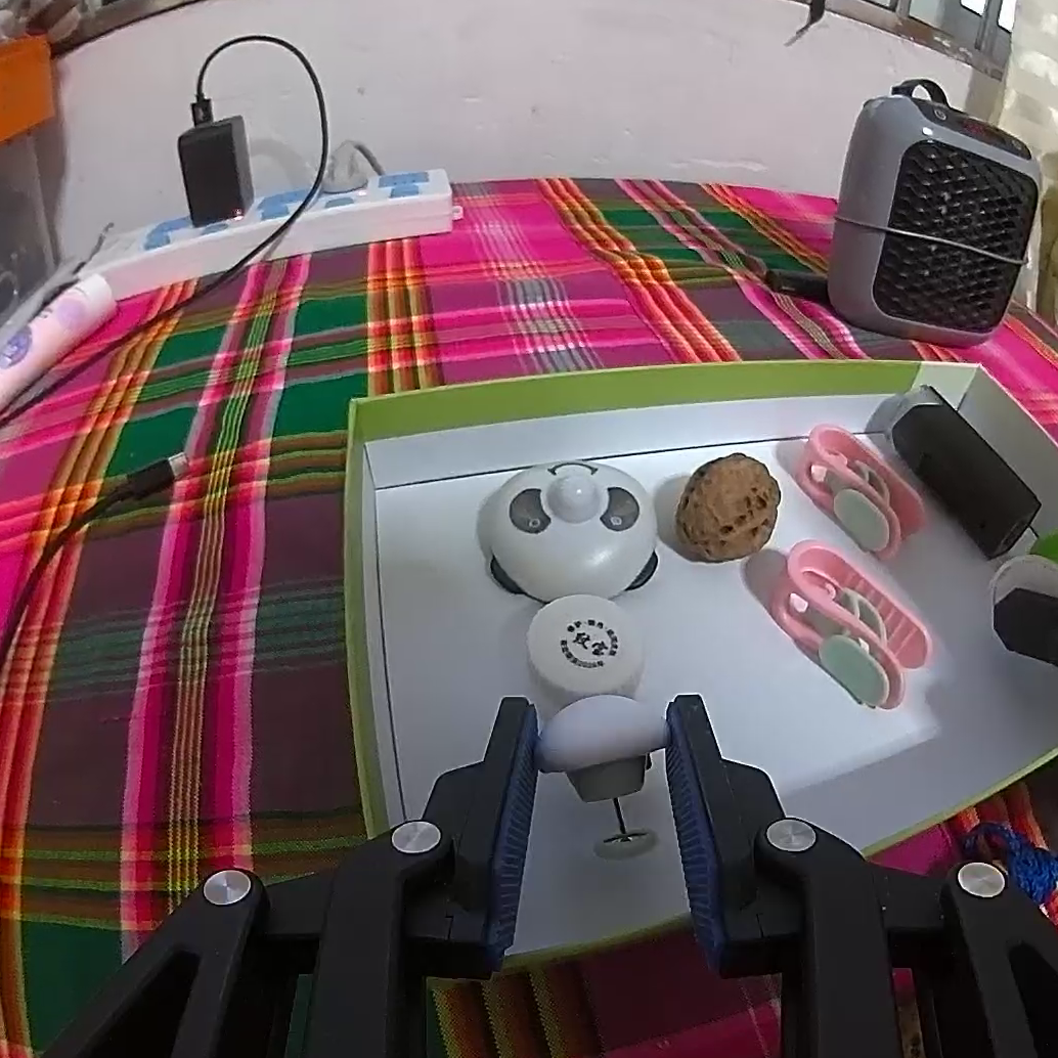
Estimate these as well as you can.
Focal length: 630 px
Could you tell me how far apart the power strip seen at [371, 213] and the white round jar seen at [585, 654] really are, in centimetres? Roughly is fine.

About 32 centimetres

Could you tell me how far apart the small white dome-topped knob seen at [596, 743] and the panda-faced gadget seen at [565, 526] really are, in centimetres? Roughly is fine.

About 7 centimetres

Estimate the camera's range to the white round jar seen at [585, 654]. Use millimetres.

About 135 millimetres

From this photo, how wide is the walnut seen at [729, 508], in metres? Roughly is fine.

About 0.03 metres

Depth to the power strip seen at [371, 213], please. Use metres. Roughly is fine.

About 0.32 metres

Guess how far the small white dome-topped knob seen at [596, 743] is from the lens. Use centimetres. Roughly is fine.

About 11 centimetres

